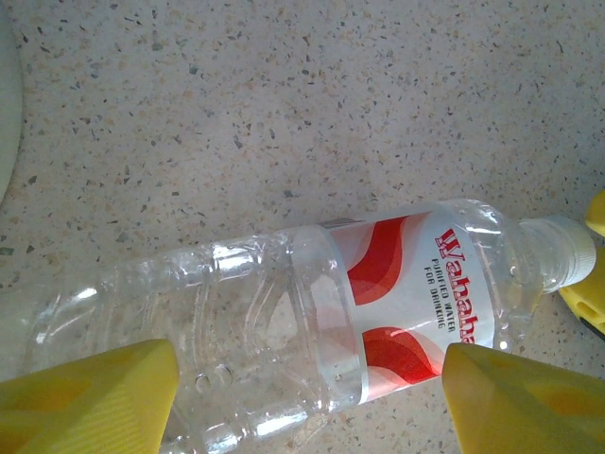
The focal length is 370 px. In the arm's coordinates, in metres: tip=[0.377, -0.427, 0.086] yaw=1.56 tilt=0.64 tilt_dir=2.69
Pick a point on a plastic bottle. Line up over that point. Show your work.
Plastic bottle: at (383, 322)
Spot straight below the gripper: (293, 349)
Error right in the image: about 0.025 m
Error up in the image: about 0.007 m
Image right, in the arm's axes = (cos(yaw), sin(yaw)) = (cos(1.56), sin(1.56)) = (0.011, 1.000)
Image up, in the arm's axes = (-sin(yaw), cos(yaw)) = (-1.000, 0.011)
Move = error right * image right + error up * image up = 0.025 * (0.011, 1.000) + 0.007 * (-1.000, 0.011) = (-0.007, 0.025) m
New position = tip + move = (0.377, -0.427) + (-0.007, 0.025) = (0.370, -0.402) m
Length of the move = sqrt((-0.007)^2 + 0.025^2) = 0.026 m
Lined up before the move (within 0.02 m)? 0.026 >= 0.02, so no
